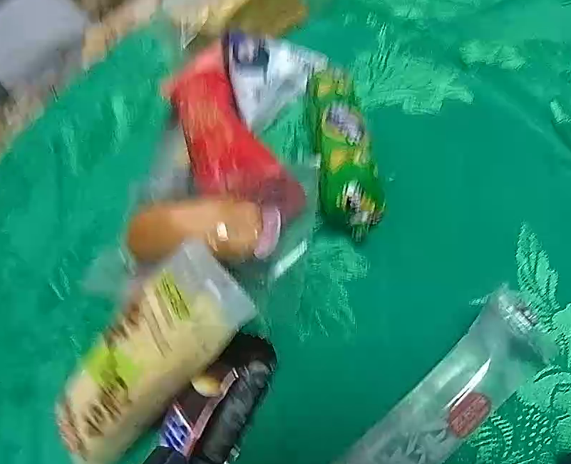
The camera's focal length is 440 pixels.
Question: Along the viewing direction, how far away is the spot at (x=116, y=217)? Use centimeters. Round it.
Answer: Roughly 25 centimeters.

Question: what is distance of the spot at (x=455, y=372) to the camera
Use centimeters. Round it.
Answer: The spot at (x=455, y=372) sits about 11 centimeters away.

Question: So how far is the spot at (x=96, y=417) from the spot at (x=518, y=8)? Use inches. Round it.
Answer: Looks like 12 inches.

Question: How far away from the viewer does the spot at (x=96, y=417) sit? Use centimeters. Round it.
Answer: About 14 centimeters from the camera.

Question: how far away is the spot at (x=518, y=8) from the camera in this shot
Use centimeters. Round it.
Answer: 23 centimeters from the camera.

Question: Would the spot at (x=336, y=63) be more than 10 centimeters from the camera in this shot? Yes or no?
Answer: Yes

